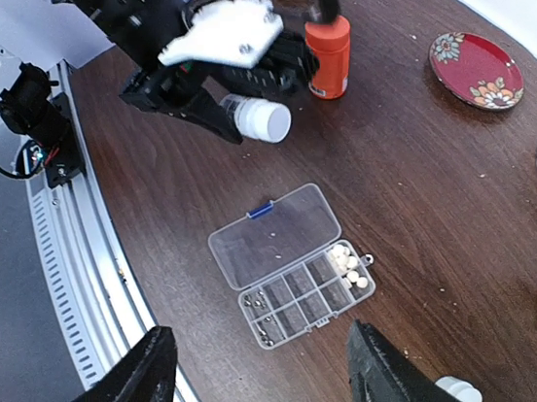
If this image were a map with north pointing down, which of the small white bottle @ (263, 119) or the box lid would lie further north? the box lid
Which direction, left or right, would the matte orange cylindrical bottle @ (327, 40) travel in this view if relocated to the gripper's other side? left
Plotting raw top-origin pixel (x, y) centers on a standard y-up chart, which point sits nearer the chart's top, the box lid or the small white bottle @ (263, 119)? the box lid
